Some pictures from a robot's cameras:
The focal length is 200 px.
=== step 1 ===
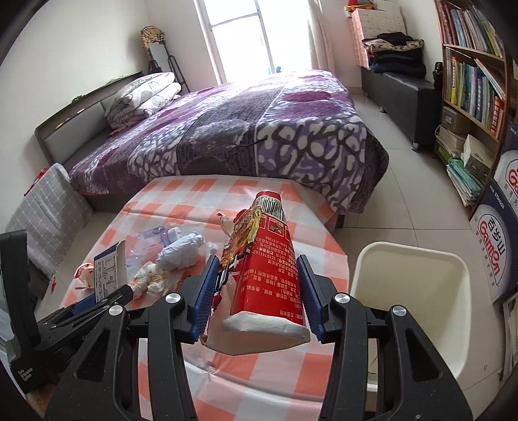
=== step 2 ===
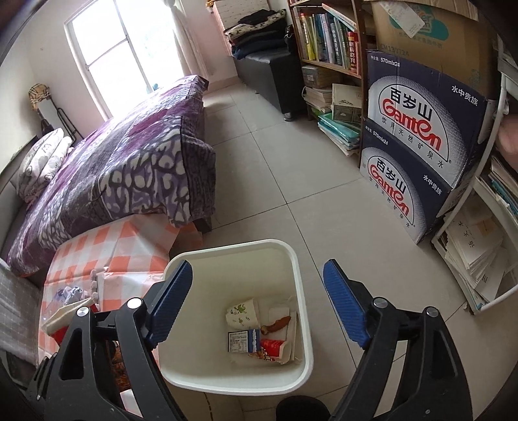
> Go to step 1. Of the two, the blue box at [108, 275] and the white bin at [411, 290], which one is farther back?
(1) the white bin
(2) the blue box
1
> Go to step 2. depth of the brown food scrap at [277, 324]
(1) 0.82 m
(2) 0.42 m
2
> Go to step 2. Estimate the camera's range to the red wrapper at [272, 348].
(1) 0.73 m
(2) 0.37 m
2
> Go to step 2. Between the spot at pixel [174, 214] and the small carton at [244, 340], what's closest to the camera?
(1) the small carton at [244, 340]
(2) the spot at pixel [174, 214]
1
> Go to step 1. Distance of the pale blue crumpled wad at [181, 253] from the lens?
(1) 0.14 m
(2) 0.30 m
2
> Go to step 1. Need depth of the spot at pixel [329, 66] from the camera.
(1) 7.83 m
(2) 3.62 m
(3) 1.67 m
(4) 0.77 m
3
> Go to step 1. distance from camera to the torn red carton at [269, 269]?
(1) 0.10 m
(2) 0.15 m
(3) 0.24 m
1
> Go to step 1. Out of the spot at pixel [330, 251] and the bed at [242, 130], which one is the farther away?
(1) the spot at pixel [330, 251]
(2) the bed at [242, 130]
2
